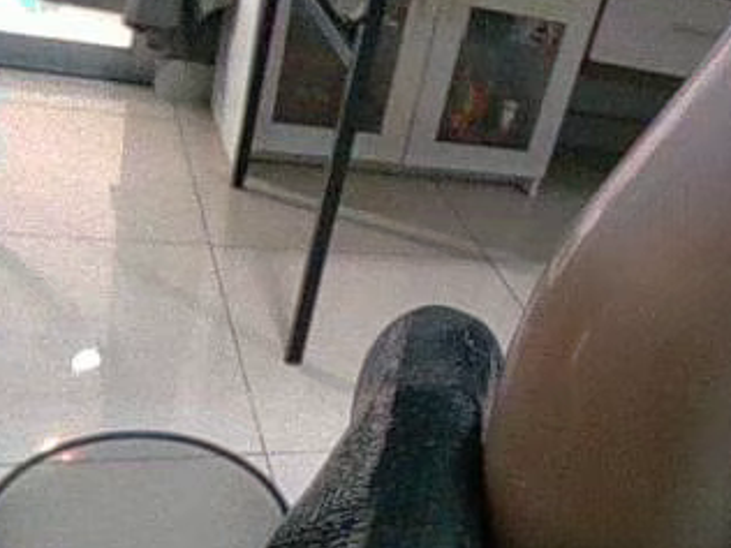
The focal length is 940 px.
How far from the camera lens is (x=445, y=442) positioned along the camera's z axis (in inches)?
2.60

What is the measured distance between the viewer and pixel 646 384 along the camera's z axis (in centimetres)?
5.5

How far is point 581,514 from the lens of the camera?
0.060 metres

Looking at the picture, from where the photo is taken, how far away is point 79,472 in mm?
809

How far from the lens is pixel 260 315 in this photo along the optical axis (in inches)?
55.34

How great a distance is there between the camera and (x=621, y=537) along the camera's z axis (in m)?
0.059
